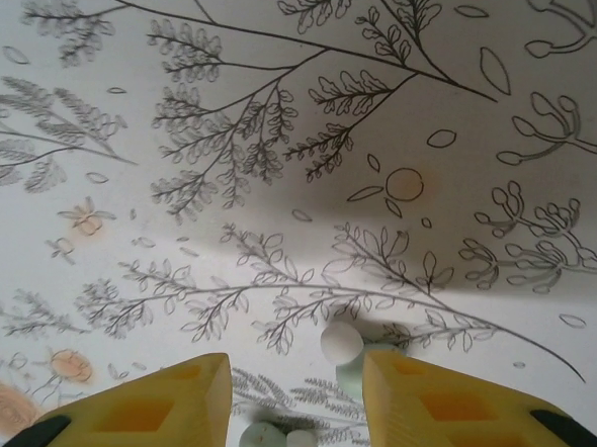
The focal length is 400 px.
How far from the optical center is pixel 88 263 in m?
0.129

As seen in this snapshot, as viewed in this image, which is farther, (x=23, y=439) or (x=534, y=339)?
(x=534, y=339)

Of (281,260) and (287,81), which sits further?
(281,260)

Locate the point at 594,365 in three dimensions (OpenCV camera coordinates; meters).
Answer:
(0.082, 0.039, 0.110)

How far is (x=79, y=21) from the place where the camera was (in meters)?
0.095

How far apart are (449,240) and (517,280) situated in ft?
0.069

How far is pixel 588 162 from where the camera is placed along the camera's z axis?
88 mm

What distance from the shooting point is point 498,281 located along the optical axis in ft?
0.342

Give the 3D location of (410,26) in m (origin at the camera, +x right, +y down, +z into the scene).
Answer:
(0.024, -0.042, 0.083)

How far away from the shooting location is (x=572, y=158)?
8.8cm

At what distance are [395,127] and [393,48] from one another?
0.017 meters

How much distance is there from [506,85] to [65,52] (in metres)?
0.107

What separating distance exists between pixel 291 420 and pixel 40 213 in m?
0.111

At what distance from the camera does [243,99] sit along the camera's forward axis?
0.315 ft

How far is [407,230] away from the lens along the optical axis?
103 millimetres

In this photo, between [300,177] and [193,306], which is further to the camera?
[193,306]

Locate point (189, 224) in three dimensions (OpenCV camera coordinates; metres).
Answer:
(-0.032, 0.000, 0.115)

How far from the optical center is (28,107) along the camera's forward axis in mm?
108

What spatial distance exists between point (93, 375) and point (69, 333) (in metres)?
0.021

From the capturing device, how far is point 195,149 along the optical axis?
0.104m

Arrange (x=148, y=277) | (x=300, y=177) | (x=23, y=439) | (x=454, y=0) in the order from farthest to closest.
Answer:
(x=148, y=277) → (x=300, y=177) → (x=454, y=0) → (x=23, y=439)

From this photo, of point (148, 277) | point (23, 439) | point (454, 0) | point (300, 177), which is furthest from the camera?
point (148, 277)

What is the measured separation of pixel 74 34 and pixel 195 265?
6.9cm
